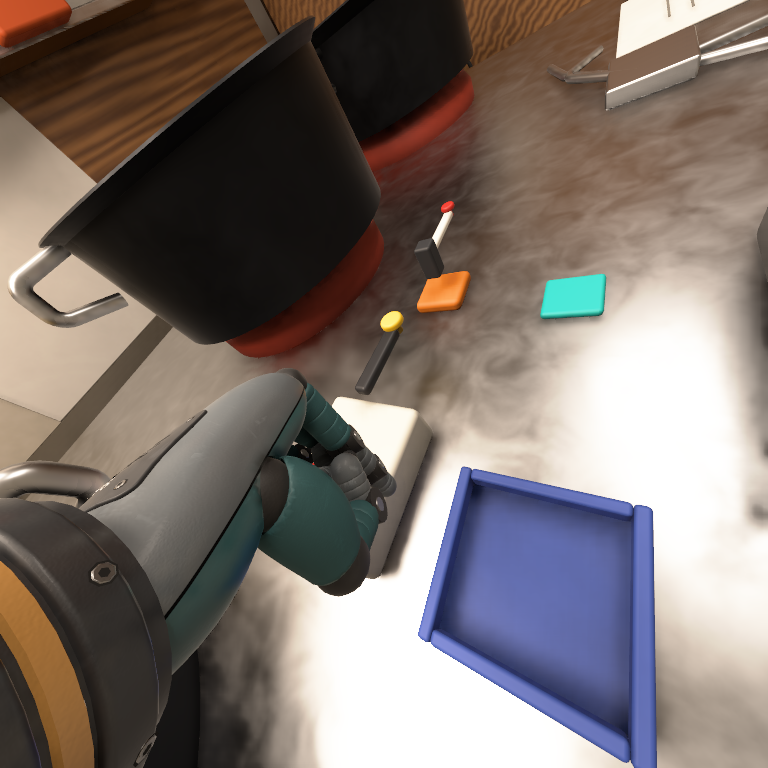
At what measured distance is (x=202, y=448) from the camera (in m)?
0.082

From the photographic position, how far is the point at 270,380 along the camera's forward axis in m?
0.122

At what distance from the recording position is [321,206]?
0.453 m

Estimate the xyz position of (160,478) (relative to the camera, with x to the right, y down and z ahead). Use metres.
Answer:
(-0.054, 0.023, 0.073)

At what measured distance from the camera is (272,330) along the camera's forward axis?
0.575 m

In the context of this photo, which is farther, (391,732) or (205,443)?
(391,732)

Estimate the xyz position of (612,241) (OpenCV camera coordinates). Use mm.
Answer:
(286, -178, 382)

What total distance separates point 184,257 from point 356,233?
0.256 m

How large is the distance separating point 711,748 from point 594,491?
0.137 m

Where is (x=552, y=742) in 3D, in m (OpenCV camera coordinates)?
(0.104, 0.221, 0.189)

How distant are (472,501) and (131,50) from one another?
1780 mm

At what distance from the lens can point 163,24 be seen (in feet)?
3.736

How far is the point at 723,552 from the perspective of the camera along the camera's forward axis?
19.9cm

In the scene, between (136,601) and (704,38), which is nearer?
(136,601)

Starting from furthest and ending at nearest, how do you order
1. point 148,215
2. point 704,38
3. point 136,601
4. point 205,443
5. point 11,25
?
point 11,25
point 704,38
point 148,215
point 205,443
point 136,601

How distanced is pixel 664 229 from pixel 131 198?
0.624m

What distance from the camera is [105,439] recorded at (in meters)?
0.786

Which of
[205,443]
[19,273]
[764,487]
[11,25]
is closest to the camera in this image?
[205,443]

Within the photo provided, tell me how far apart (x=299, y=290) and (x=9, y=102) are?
3.880 ft

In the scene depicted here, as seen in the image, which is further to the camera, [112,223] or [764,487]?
[112,223]

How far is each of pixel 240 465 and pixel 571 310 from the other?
14.75 inches

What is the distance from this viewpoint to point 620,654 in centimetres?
18.8

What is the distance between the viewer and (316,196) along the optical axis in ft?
1.457
